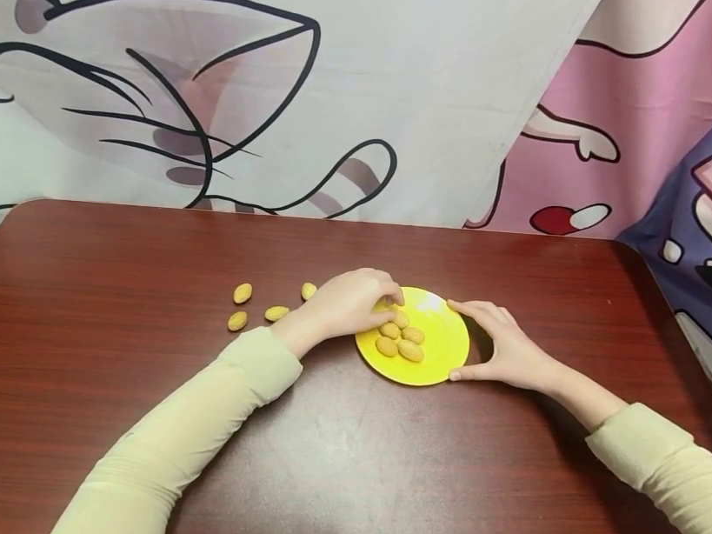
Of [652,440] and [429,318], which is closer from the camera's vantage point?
[652,440]

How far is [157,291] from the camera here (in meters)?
0.54

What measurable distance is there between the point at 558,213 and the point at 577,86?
0.782 feet

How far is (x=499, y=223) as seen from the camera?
67.2 cm

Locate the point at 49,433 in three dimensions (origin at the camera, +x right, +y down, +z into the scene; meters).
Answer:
(-0.331, 0.198, 0.418)

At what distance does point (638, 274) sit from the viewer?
2.194 feet

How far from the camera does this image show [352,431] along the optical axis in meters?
0.46

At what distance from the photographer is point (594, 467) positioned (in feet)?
1.59

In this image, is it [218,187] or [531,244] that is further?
[531,244]

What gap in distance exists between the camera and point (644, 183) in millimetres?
581

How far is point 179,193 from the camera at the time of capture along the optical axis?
0.60m

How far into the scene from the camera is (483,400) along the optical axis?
0.51 meters

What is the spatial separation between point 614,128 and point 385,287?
0.35 m

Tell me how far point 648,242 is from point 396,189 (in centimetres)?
42.2

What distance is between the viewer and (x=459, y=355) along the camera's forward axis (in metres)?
0.53

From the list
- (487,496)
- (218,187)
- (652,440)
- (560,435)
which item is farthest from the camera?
(218,187)

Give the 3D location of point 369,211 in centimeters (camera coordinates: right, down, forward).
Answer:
(2.1, -9.9, 64.9)

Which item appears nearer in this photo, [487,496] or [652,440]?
[652,440]

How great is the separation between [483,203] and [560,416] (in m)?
0.33

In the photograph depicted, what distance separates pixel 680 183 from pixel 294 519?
2.129 feet

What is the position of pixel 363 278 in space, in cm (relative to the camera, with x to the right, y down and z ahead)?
(0.7, 1.4, 46.8)

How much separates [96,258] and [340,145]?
0.39 meters

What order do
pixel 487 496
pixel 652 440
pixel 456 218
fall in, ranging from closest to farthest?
pixel 652 440 → pixel 487 496 → pixel 456 218
